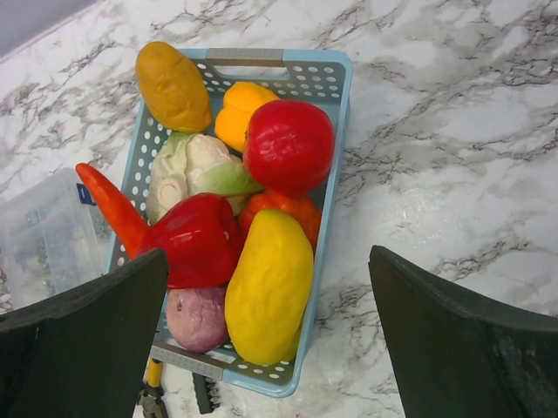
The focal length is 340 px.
Relative to the gripper, how far over to the left or right is the carrot at column 125, row 219, in cm? Just about 13.8 centimetres to the left.
You're trying to reach the light blue basket at column 316, row 77. Move left or right? The answer is right.
How far should I advance the hand so its fingertips are level with the light blue basket at column 316, row 77, in cm? 22.6 centimetres or so.
How much further along its pointing direction must the tool tip go to reach the level of the carrot at column 125, row 219, in cm? 11.7 centimetres ahead.
